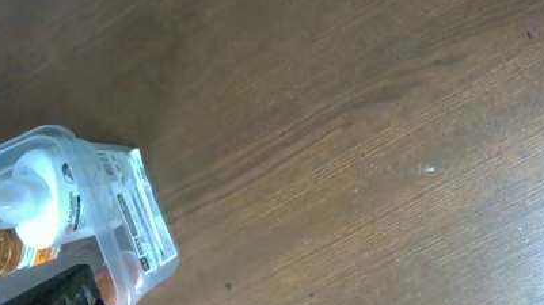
Camera view: the bottle at pixel (0,254) left or right of the gripper?
Left
what is distance of the bottle at pixel (0,254) to the camera
Around 31.5 centimeters
